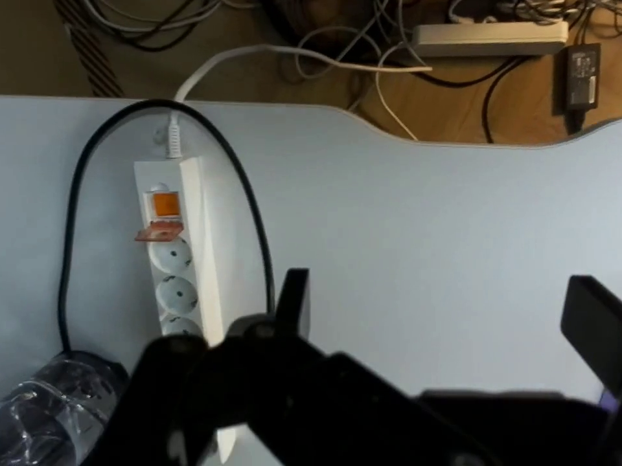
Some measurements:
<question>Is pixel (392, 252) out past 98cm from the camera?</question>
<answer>no</answer>
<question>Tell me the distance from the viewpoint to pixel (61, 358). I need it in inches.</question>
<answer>21.0in</answer>
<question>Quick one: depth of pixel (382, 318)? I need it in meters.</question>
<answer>0.464m</answer>
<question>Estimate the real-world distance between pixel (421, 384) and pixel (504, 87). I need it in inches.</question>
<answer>32.2in</answer>
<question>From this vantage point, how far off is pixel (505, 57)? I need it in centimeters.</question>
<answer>103.3cm</answer>
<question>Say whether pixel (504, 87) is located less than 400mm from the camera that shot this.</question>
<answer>no</answer>
